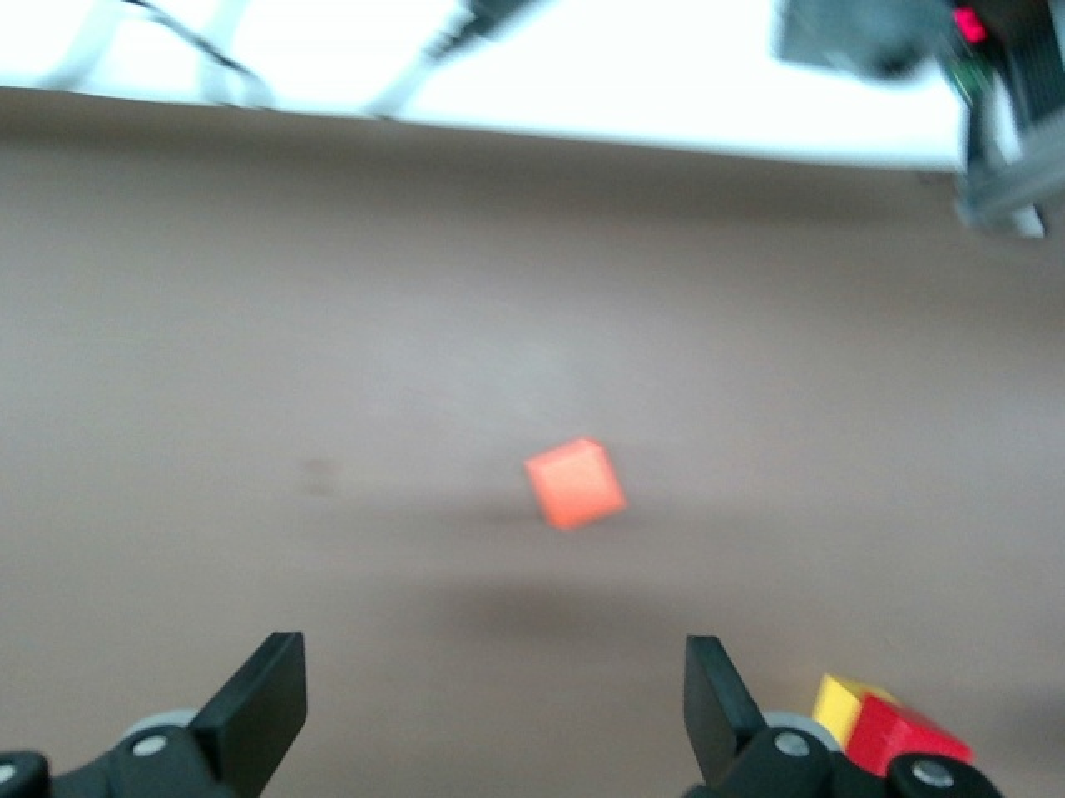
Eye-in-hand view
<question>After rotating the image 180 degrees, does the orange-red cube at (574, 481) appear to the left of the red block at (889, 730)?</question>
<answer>no</answer>
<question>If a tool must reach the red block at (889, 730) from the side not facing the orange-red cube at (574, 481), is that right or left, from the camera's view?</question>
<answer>right</answer>
